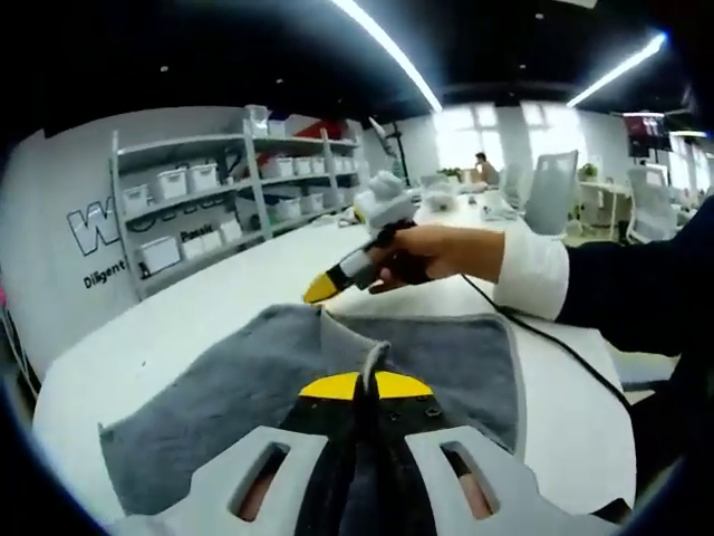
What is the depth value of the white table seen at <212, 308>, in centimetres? Roughly 43.9 cm
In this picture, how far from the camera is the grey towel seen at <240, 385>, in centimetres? Roughly 20.0 cm
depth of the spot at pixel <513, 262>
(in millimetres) Roughly 219 mm
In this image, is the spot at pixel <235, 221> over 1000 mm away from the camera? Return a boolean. True
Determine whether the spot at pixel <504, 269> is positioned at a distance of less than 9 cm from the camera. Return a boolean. False
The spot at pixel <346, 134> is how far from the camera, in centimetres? Roughly 449.4 cm
